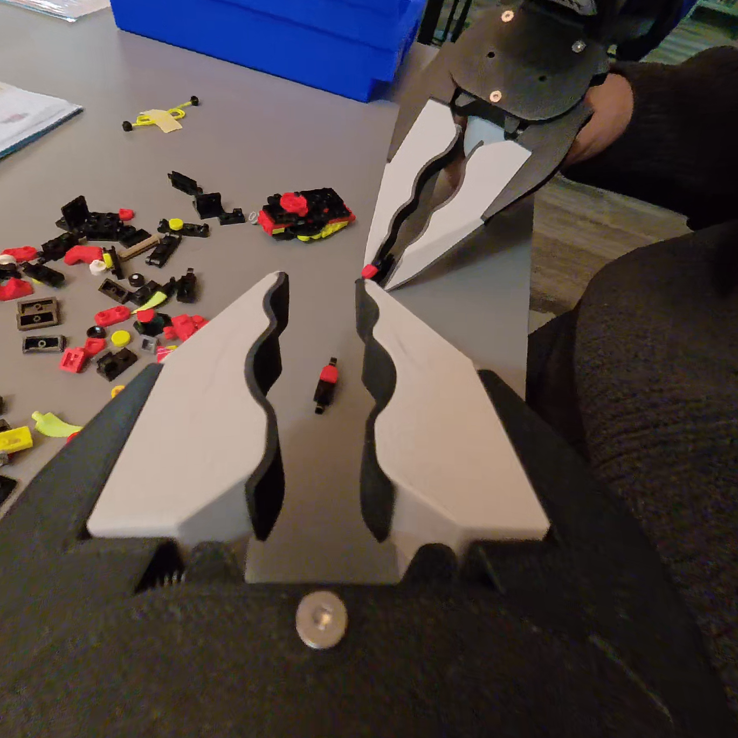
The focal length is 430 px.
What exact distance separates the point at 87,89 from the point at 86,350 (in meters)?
0.27

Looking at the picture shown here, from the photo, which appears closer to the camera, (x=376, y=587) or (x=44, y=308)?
(x=376, y=587)

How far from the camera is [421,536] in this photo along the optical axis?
7.4cm

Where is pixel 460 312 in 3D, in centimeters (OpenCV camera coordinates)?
(5.2, -3.6, 26.3)

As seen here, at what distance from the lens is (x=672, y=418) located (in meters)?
0.17

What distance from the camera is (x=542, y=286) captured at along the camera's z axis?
4.732ft

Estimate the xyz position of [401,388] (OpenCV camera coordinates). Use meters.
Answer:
(0.006, 0.003, 0.091)

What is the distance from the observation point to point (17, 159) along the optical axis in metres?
0.24

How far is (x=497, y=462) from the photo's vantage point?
78 mm

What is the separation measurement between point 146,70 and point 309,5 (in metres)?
0.15

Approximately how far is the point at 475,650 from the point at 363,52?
0.44 meters

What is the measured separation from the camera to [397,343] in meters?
0.10

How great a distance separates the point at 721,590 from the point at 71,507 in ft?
0.57

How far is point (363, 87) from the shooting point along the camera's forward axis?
0.39 meters

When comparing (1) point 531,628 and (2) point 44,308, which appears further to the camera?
(2) point 44,308

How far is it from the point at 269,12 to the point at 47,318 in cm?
33.4

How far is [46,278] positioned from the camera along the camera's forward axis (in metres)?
0.20

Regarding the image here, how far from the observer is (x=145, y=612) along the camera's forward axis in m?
0.05

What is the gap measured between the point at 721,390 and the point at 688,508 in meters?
0.05

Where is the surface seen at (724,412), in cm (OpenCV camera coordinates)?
(11.8, 1.2, 16.2)

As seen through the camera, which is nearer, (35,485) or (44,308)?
(35,485)
